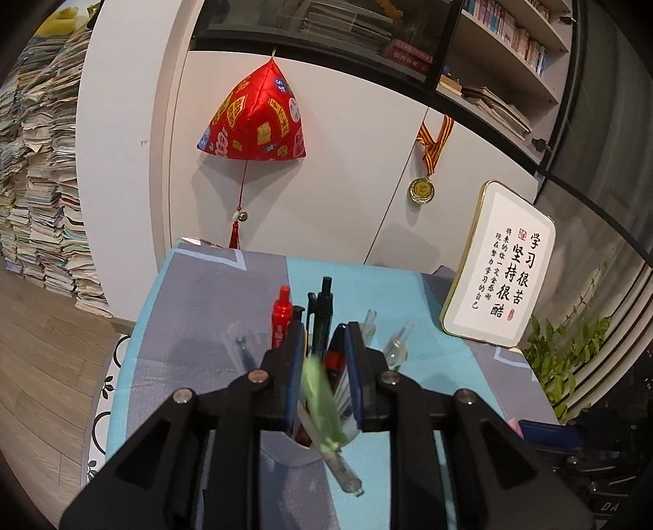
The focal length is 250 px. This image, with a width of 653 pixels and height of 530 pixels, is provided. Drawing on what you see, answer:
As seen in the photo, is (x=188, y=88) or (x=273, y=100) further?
(x=188, y=88)

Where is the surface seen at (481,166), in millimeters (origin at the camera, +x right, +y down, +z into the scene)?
(416, -270, 548)

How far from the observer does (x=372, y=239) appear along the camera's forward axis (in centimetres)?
64.5

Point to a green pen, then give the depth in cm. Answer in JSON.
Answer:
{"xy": [323, 404], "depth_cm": 10.3}

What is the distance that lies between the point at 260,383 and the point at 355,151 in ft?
1.69

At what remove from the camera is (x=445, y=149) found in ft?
1.68

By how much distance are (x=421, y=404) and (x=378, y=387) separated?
17 millimetres

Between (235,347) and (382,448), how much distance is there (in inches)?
6.91

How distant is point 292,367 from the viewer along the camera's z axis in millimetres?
84

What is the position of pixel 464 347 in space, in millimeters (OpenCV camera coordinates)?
(206, 122, 324)

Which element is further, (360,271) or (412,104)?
(412,104)

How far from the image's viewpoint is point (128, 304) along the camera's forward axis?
0.58 m

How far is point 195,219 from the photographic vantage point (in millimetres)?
530

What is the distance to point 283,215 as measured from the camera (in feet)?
1.85

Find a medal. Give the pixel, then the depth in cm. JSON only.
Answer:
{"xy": [423, 190], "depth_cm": 55.7}

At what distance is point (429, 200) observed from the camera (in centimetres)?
56.4

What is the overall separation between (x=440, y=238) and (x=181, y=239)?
0.66m

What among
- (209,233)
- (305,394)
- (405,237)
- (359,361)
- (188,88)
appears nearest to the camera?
(359,361)

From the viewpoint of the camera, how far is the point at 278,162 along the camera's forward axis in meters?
0.49
